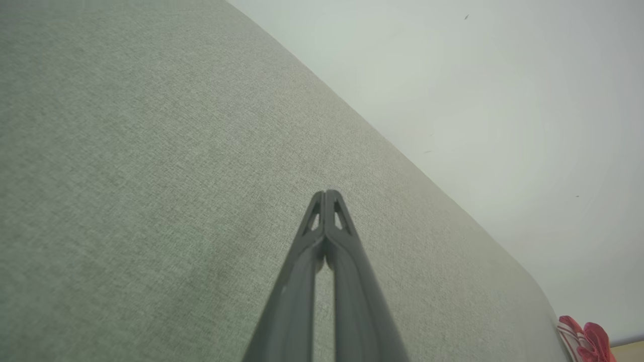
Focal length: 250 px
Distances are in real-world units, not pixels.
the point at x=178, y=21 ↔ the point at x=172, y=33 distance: 3.3 cm.
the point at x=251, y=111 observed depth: 23.4 cm.
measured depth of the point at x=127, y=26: 20.7 cm.
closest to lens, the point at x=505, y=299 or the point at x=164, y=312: The point at x=164, y=312.
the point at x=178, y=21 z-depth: 25.5 cm.
